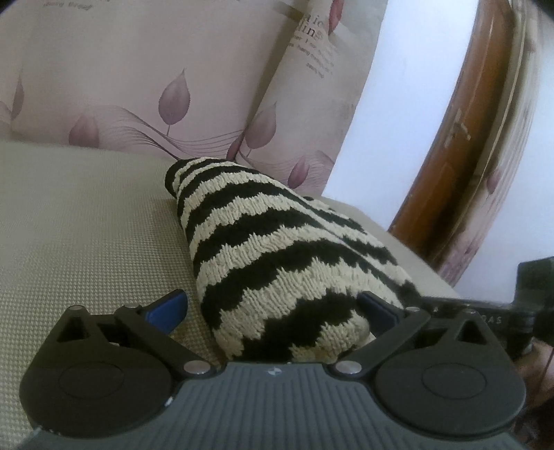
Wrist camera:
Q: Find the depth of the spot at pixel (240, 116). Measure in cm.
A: 42.7 cm
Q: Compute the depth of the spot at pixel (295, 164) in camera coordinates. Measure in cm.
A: 53.7 cm
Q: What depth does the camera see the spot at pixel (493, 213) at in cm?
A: 105.2 cm
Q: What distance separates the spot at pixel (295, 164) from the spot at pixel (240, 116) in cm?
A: 16.6 cm
